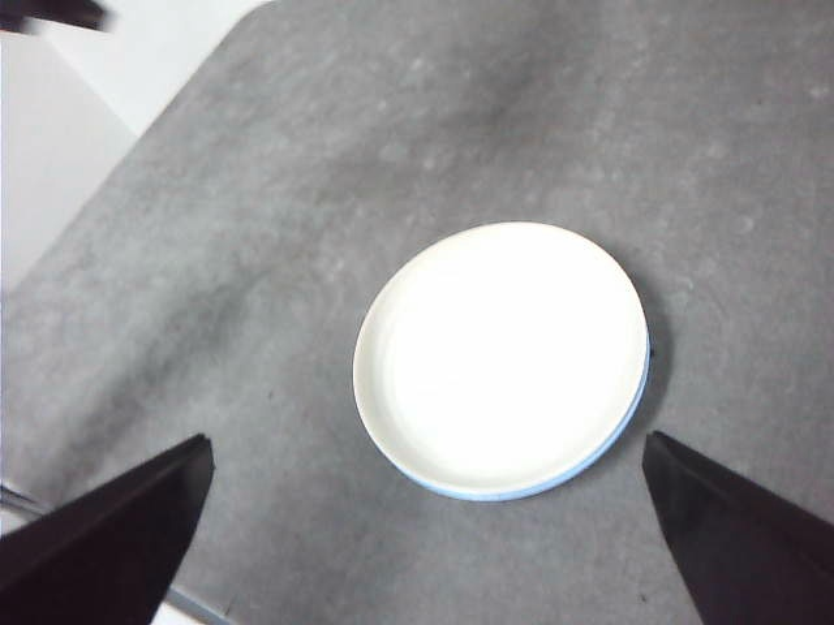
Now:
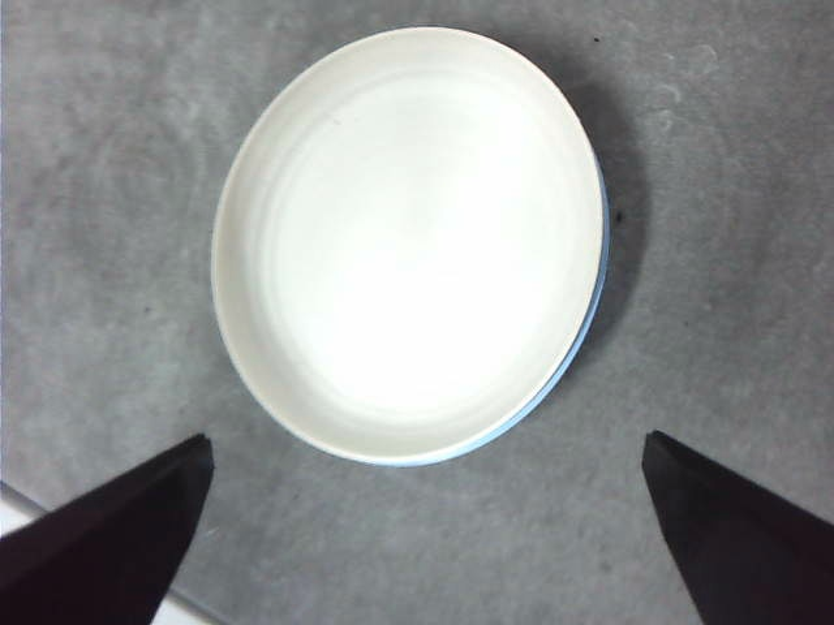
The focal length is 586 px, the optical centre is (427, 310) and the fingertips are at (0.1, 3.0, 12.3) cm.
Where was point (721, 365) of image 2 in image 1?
[726, 450]
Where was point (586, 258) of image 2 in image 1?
[631, 370]
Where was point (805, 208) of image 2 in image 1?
[777, 355]
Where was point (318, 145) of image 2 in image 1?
[441, 286]
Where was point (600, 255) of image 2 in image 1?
[643, 364]
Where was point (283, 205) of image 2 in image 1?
[406, 324]
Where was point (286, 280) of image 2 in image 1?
[399, 374]
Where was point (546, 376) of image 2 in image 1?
[597, 445]
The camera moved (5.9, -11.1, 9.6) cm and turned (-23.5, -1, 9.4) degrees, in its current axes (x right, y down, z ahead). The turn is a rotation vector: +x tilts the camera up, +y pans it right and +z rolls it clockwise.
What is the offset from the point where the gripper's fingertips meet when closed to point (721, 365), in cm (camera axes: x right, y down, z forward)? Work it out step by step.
Match in image 1: (726, 450)
Lens distortion: small
Corrected for the turn = (726, 450) rotated by (23.5, 1, -9.4) degrees = (740, 155)
Parallax in y = 155 - 365 = -210 px
Pixels from centre = 155 - 310 = -155 px
Depth = (focal length * move down - pixels from centre * move ahead) / parallax = (586 * (-11.1) - (-155) * 9.6) / (-210) = (-6504.6 - (-1488)) / (-210) = -5016.6 / (-210) = 23.9 cm
Right of the camera = (x - centre x) * depth / focal length = (721 - 427) * 23.9 / 586 = 12.0 cm
Down from the camera = (y - centre y) * depth / focal length = (365 - 310) * 23.9 / 586 = 2.2 cm
Offset = (right, down, depth) - fingertips = (12.0, 2.2, 23.9) - (0.1, 3.0, 12.3) = (11.9, -0.8, 11.6) cm
Between the fingers? no
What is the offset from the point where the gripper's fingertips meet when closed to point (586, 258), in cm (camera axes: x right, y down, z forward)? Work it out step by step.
Match in image 1: (631, 370)
Lens distortion: small
Corrected for the turn = (631, 370) rotated by (23.5, 1, -9.4) degrees = (641, 86)
Parallax in y = 86 - 258 = -172 px
Pixels from centre = 86 - 310 = -224 px
Depth = (focal length * move down - pixels from centre * move ahead) / parallax = (586 * (-11.1) - (-224) * 9.6) / (-172) = (-6504.6 - (-2150.4)) / (-172) = -4354.2 / (-172) = 25.3 cm
Right of the camera = (x - centre x) * depth / focal length = (586 - 427) * 25.3 / 586 = 6.9 cm
Down from the camera = (y - centre y) * depth / focal length = (258 - 310) * 25.3 / 586 = -2.2 cm
Offset = (right, down, depth) - fingertips = (6.9, -2.2, 25.3) - (0.1, 3.0, 12.3) = (6.8, -5.2, 13.0) cm
Between the fingers? no
